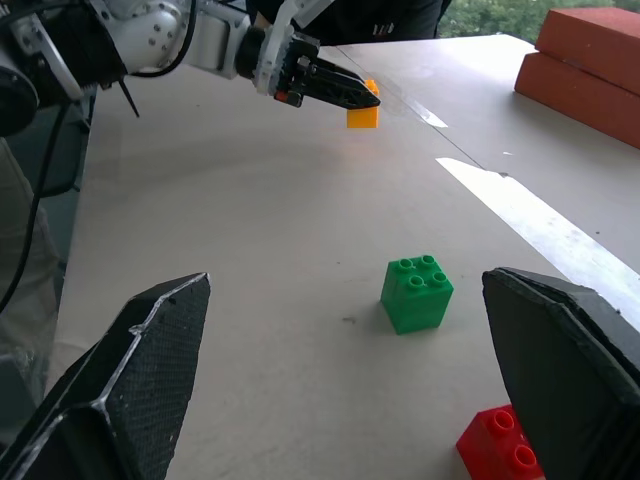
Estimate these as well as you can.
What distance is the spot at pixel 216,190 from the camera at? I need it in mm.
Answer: ~361 mm.
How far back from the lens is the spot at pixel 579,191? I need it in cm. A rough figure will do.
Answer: ~37 cm.
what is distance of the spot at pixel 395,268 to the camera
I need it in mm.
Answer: ~244 mm.
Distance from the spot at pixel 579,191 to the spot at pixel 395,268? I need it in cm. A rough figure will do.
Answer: ~25 cm.
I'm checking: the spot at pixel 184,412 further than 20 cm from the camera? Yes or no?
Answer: No.
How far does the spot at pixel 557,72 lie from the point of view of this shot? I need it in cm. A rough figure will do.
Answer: ~51 cm.
